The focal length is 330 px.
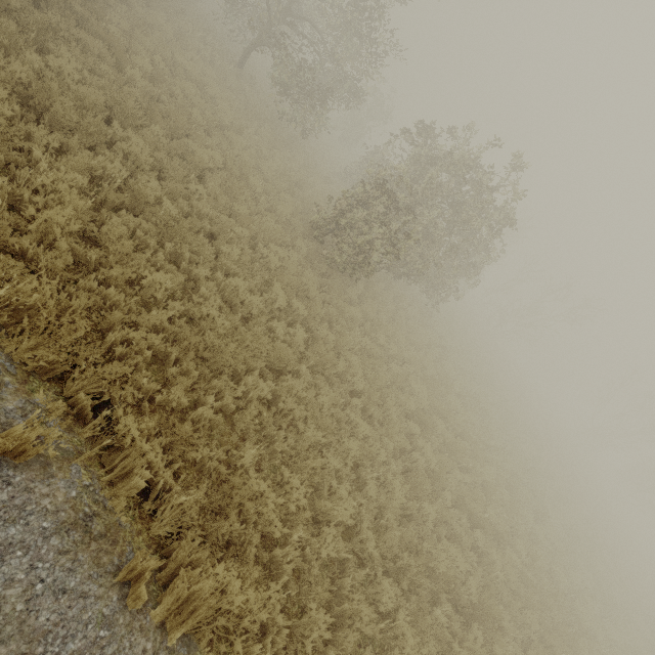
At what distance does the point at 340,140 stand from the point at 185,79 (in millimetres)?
23912

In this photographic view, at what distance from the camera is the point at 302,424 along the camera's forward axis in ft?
19.4

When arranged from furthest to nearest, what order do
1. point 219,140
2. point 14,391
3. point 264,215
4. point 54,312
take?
point 219,140 > point 264,215 > point 54,312 > point 14,391

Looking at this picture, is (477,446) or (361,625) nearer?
(361,625)

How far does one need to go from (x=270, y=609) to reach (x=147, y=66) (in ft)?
43.9

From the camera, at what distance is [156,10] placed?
14.1 m

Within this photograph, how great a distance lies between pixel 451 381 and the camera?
1594 centimetres

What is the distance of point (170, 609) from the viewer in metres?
3.08

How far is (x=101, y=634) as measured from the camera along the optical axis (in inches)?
105

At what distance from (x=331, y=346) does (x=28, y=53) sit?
8.29m

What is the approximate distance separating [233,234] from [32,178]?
3841 mm

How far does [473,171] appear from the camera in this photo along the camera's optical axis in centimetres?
1400

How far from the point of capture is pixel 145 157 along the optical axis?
22.7ft

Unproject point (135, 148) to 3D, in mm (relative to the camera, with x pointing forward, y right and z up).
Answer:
(6789, -3978, 3702)

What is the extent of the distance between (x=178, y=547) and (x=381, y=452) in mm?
4853

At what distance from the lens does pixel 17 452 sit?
2.88 metres

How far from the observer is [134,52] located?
32.8 ft

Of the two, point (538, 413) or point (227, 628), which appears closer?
point (227, 628)

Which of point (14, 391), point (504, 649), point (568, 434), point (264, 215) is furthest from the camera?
point (568, 434)

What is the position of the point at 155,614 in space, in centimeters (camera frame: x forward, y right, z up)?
(303, -160, -266)

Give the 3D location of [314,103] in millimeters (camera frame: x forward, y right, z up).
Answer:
(17578, -687, 12003)

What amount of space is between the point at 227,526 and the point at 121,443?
1694mm

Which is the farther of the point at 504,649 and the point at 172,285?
the point at 504,649
